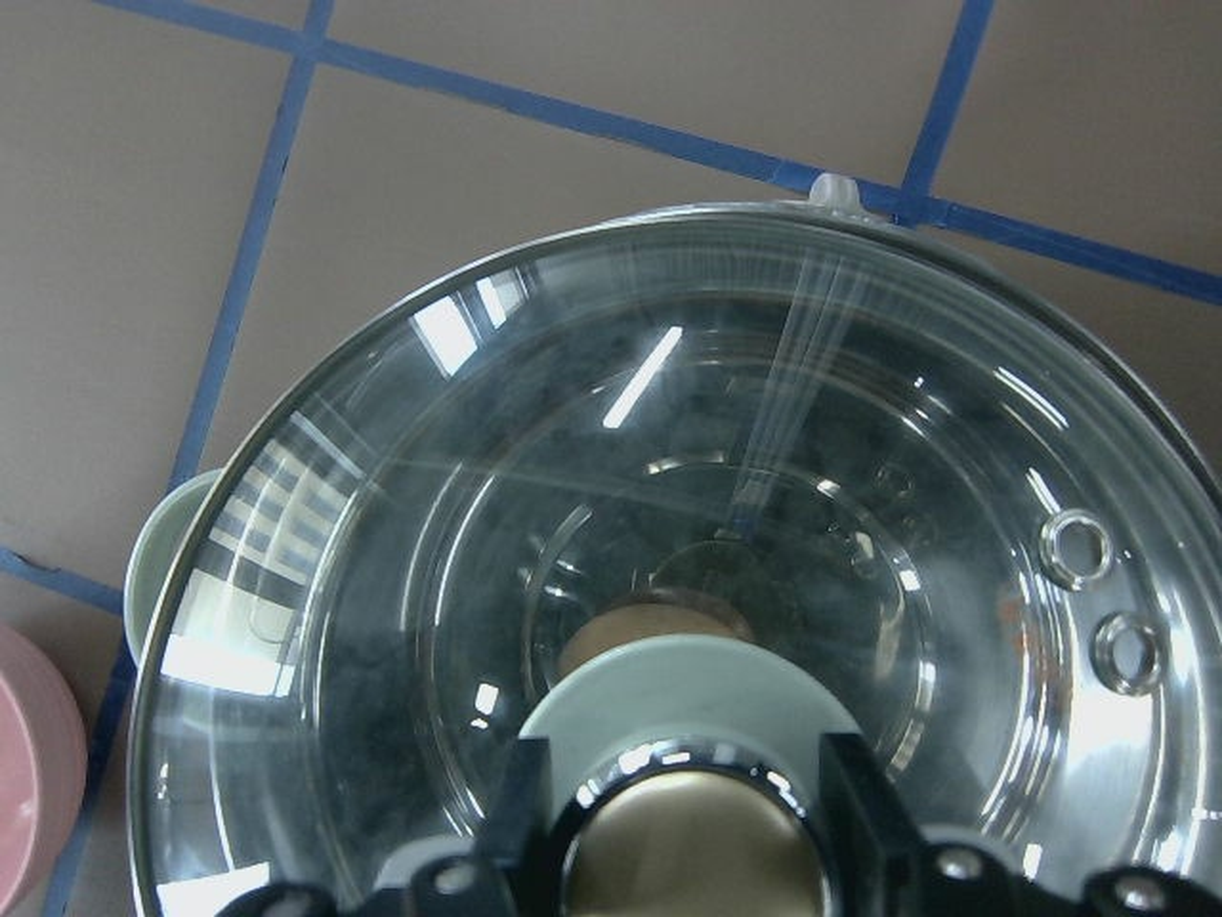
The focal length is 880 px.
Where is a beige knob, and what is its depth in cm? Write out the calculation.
Location: (688, 841)
Edge pixels: (575, 843), (812, 843)
Span in the image = 812 - 575 = 237 px
Physical span ≈ 3.5 cm
Depth = focal length · physical span / span in the image = 880 · 3.5 / 237 = 13.0 cm
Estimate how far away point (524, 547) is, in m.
0.274
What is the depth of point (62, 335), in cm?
36.2
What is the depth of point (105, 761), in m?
0.352
